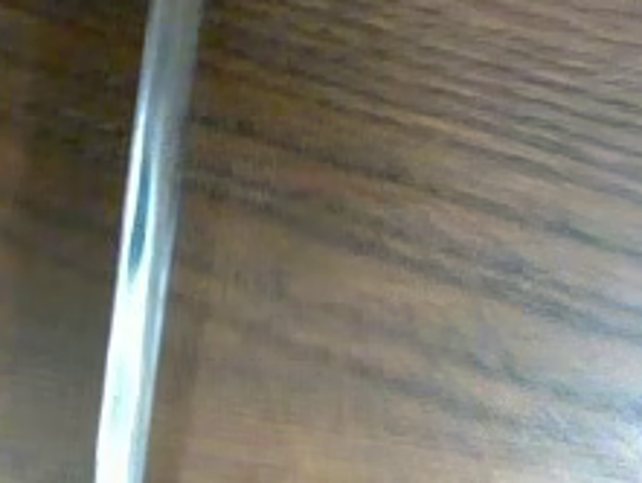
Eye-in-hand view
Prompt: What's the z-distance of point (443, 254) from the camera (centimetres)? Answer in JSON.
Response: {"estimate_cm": 12.3}

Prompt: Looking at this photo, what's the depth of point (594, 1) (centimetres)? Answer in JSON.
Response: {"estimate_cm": 11.3}

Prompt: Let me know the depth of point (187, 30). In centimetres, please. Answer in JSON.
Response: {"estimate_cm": 11.1}

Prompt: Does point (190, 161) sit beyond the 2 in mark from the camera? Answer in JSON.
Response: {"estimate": true}

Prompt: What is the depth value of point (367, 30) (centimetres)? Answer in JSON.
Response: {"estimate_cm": 11.3}

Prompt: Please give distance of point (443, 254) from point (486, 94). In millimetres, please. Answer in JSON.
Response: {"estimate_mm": 21}

